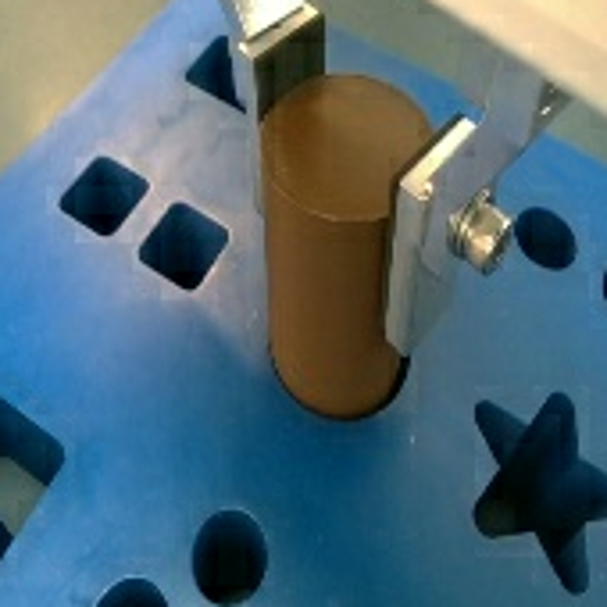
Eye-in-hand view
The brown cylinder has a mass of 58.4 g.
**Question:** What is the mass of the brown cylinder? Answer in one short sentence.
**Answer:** The brown cylinder has a mass of 58.4 g.

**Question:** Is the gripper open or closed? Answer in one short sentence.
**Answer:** The gripper is closed around a brown cylinder.

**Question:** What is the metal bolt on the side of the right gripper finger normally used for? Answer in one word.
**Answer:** Fastening

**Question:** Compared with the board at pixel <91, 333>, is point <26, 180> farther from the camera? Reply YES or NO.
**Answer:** YES

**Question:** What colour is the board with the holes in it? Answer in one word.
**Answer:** Blue

